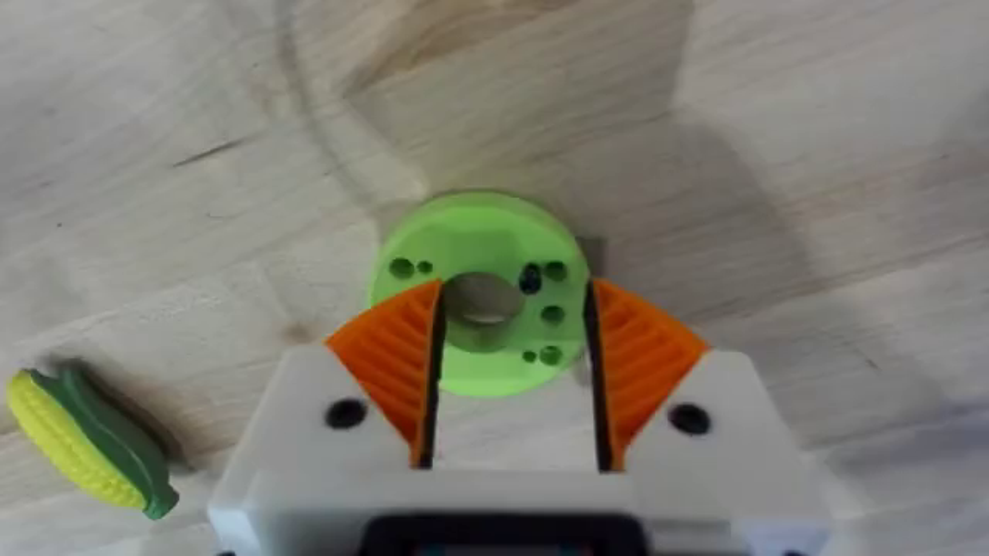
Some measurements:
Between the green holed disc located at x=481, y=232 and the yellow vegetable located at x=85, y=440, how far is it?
21.2 cm
